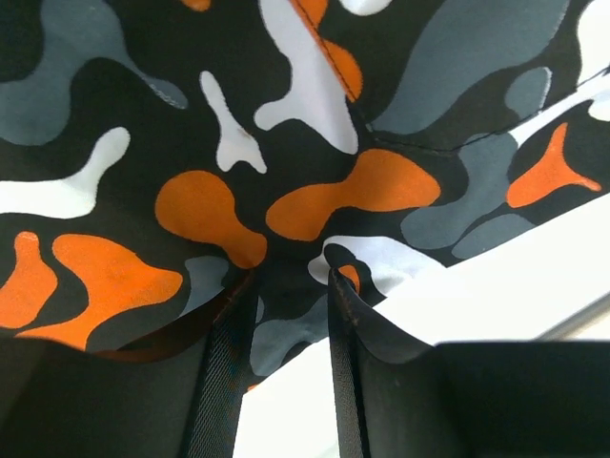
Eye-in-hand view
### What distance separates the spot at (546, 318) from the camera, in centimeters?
The depth is 23.9cm.

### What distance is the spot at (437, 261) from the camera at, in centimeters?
It's roughly 15.4cm from the lens.

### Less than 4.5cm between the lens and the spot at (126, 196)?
No.

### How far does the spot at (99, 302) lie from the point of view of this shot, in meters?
About 0.132m.

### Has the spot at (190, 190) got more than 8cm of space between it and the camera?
Yes.

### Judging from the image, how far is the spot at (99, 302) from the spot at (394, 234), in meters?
It's about 0.109m.

